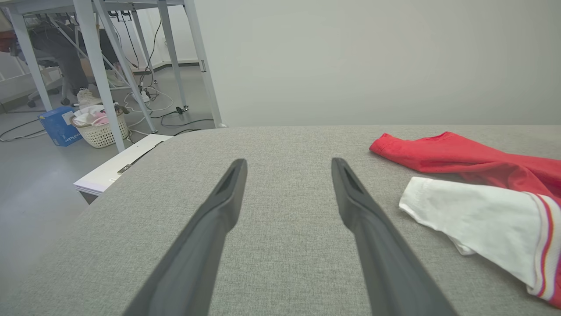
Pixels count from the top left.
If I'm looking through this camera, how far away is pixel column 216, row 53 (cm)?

about 61.3 centimetres

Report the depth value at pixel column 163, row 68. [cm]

about 286.3 centimetres

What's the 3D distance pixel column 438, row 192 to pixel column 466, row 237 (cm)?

about 4.6 centimetres

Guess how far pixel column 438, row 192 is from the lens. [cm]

about 21.4 centimetres

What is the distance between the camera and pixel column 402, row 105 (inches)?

about 24.0 inches

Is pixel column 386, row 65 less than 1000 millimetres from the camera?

yes

